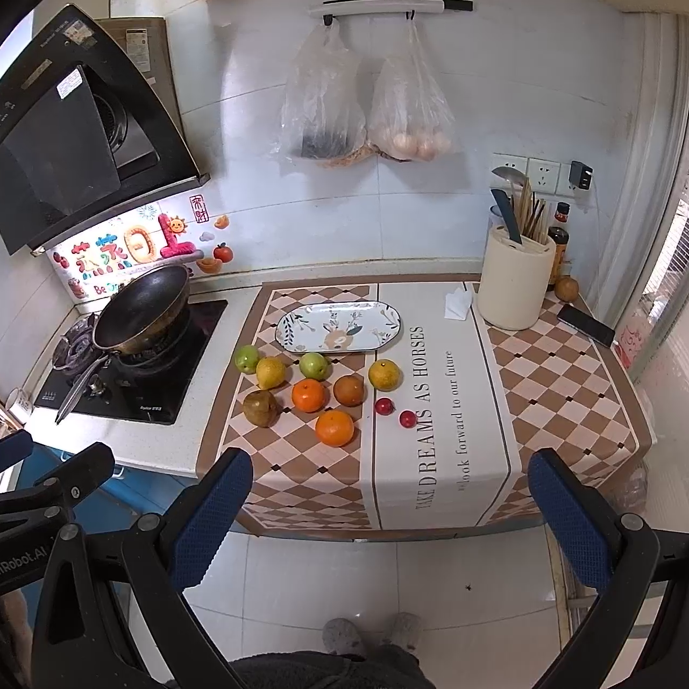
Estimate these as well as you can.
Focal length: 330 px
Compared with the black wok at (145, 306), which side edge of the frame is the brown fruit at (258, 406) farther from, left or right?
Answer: left
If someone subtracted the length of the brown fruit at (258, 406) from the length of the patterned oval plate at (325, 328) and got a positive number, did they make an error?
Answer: no
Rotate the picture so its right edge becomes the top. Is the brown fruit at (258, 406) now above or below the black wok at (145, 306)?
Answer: above
